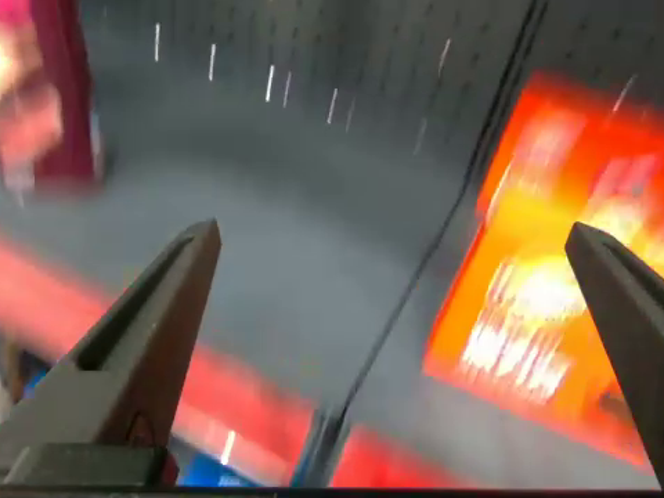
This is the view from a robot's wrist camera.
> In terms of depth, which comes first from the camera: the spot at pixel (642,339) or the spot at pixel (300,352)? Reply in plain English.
The spot at pixel (642,339) and the spot at pixel (300,352) differ in depth, and the closer of them is the spot at pixel (642,339).
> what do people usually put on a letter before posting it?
a stamp
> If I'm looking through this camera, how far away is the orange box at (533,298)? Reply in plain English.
The camera depth at the orange box at (533,298) is 197 mm.
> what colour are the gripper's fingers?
they're a dark grey-brown.
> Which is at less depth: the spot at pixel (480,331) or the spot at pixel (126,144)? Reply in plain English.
Between the spot at pixel (480,331) and the spot at pixel (126,144), the lens is nearest to the spot at pixel (480,331).
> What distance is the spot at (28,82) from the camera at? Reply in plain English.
The distance from the camera to the spot at (28,82) is 267 mm.
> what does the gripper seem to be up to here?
moving along a store-type shelf
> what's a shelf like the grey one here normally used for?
holding or displaying goods
